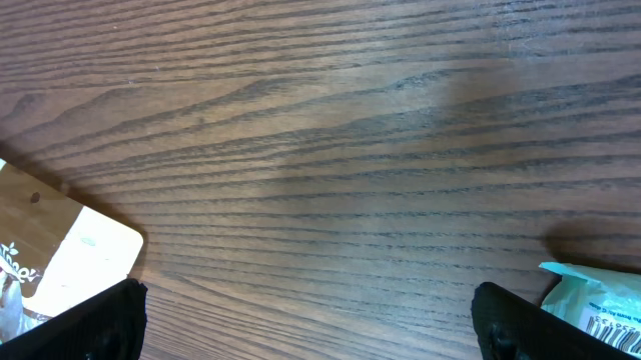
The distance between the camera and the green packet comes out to 10.8 centimetres.
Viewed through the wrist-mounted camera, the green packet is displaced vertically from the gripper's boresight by 1.1 centimetres down.
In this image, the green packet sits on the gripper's right.
